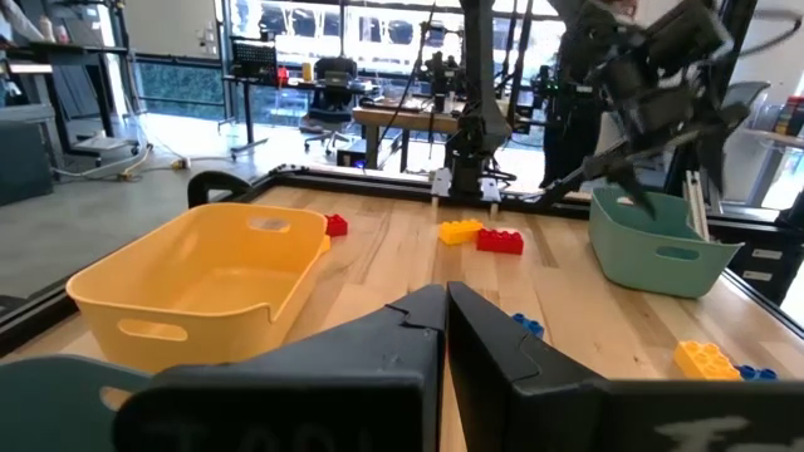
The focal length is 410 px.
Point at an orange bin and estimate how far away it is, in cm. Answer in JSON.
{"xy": [191, 299], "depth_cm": 40.2}
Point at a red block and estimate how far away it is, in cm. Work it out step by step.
Pixel: (498, 242)
Opposite edges: (478, 239), (523, 244)
Size in pixels = sqrt((523 - 478)^2 + (244 - 239)^2) = 45 px
Real size: about 6.3 cm
Distance from the camera = focal length * real size / size in pixels = 410 * 6.3 / 45 = 57.4 cm
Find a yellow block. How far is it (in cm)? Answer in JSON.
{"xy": [699, 358], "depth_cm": 35.6}
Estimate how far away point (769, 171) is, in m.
3.431
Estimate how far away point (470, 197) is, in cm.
73.5
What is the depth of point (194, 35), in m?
4.332
